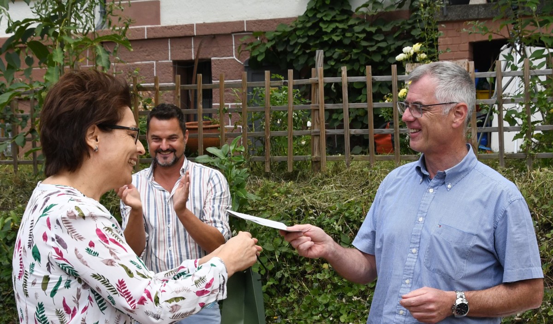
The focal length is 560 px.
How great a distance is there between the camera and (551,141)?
502 centimetres

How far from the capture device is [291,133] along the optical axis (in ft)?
17.9

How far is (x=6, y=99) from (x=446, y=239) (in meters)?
4.04

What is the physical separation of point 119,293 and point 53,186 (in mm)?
424

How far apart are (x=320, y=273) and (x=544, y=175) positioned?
2.00 meters

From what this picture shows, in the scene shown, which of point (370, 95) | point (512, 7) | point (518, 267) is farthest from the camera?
point (512, 7)

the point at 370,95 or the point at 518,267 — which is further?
the point at 370,95

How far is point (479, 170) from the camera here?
7.25ft

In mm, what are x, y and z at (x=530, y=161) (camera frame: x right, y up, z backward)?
(2272, 2, -5035)

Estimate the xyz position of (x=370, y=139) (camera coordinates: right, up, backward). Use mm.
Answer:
(896, 213, -5355)

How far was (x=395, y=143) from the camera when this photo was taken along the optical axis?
527 centimetres

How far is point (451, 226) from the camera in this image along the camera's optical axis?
83.5 inches

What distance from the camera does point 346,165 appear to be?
5.47 m

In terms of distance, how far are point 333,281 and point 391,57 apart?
4466mm

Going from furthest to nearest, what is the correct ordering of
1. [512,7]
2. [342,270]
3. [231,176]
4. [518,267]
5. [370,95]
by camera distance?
[512,7]
[370,95]
[231,176]
[342,270]
[518,267]

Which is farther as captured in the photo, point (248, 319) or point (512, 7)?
point (512, 7)

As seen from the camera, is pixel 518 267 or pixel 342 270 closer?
pixel 518 267

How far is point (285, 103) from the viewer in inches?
226

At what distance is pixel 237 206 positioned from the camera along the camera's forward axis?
12.5ft

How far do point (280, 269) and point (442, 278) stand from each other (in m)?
2.51

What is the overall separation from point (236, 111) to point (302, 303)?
2.16 meters

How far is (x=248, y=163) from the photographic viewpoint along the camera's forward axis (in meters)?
5.62

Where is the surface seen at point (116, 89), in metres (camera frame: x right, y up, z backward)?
(-0.56, 0.25, -1.98)
